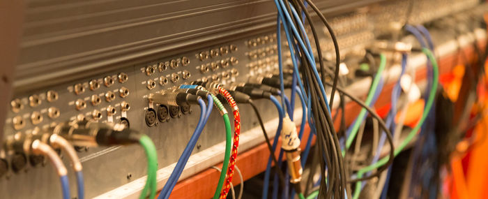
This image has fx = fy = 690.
**What distance separates the connector sleeve @ 117,137 from the camera?
1. 682 mm 2. 1912 mm 3. 3201 mm 4. 1142 mm**
1

**Checking: how far is the cable connector barrel @ 97,134 from my camera right now?
1. 1466 mm 2. 691 mm**
2

**Let me know the depth of the spot at pixel 141,70.
1. 456 mm 2. 777 mm**
2

**Distance between the connector sleeve @ 117,137 and the spot at pixel 101,11 please
1. 48 mm 2. 78 mm 3. 207 mm 4. 127 mm**
4

